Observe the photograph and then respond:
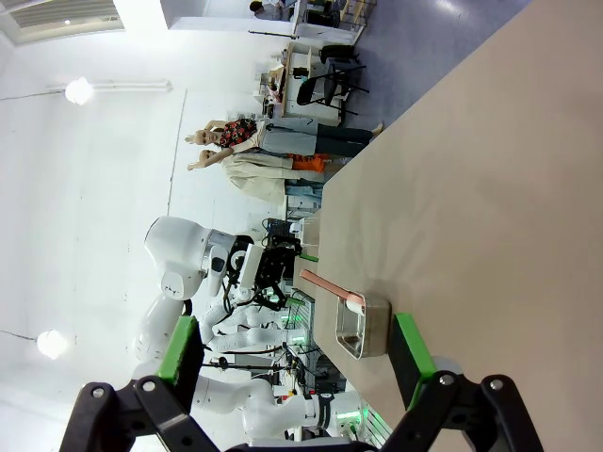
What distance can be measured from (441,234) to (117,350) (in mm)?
4193

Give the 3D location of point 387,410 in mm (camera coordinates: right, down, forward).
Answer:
(160, 331, 568)

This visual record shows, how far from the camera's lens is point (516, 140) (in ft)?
1.049

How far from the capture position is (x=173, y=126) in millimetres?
4065

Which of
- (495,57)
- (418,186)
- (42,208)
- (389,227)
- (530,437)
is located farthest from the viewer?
(42,208)

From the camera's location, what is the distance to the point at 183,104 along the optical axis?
13.574 feet

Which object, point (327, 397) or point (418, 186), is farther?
point (327, 397)

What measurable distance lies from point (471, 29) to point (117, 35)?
3652mm

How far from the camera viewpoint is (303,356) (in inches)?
85.85

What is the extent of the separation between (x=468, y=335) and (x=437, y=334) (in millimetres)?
74

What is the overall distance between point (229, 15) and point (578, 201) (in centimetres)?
422.6

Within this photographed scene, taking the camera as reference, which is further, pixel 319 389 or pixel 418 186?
pixel 319 389

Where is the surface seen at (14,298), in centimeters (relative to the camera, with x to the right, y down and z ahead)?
(-380.6, 85.0, 328.7)

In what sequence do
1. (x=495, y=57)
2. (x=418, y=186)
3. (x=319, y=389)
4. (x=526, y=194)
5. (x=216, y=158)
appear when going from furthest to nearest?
(x=216, y=158), (x=319, y=389), (x=418, y=186), (x=495, y=57), (x=526, y=194)

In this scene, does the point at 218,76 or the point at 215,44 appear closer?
the point at 215,44

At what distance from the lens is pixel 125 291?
3.685 meters

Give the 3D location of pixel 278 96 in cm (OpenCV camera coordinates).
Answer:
(-28.1, -159.6, 374.4)

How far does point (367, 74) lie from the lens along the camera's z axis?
3.324m

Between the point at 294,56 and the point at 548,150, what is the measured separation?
4.004 m

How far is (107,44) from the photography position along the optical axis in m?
3.171

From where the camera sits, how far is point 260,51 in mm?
3633

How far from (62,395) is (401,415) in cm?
464.5

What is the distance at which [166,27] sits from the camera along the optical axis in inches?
122.12
